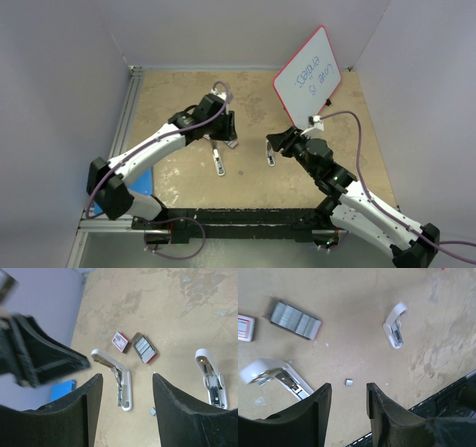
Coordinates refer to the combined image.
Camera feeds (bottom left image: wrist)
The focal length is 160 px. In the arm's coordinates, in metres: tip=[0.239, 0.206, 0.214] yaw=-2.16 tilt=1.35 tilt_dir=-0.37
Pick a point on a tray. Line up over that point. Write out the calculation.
Tray: pixel (144, 349)
Where the gripper would land: (206, 398)
Error right in the picture ≈ -0.126 m
Error up in the picture ≈ 0.133 m
Picture right, in the arm's axes = (cos(yaw), sin(yaw)) = (cos(-2.16), sin(-2.16)) = (-0.556, -0.831)
Picture up, in the arm's axes = (-sin(yaw), cos(yaw)) = (0.831, -0.556)
Move = error right * picture right + error up * picture up = -0.126 * (-0.556, -0.831) + 0.133 * (0.831, -0.556) = (0.181, 0.031) m
Target = tip + move = (0.239, 0.206) + (0.181, 0.031) = (0.420, 0.237) m
Length of the move = sqrt(0.181^2 + 0.031^2) = 0.184 m
Already lined up (within 0.02 m)? 0.184 >= 0.02, so no
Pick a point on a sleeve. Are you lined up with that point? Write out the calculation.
Sleeve: pixel (120, 341)
Where the gripper would land: (206, 398)
Error right in the picture ≈ -0.207 m
Error up in the picture ≈ 0.179 m
Picture right, in the arm's axes = (cos(yaw), sin(yaw)) = (cos(-2.16), sin(-2.16)) = (-0.556, -0.831)
Picture up, in the arm's axes = (-sin(yaw), cos(yaw)) = (0.831, -0.556)
Move = error right * picture right + error up * picture up = -0.207 * (-0.556, -0.831) + 0.179 * (0.831, -0.556) = (0.264, 0.072) m
Target = tip + move = (0.239, 0.206) + (0.264, 0.072) = (0.503, 0.278) m
Length of the move = sqrt(0.264^2 + 0.072^2) = 0.274 m
Lined up (within 0.02 m)? 0.274 >= 0.02, so no
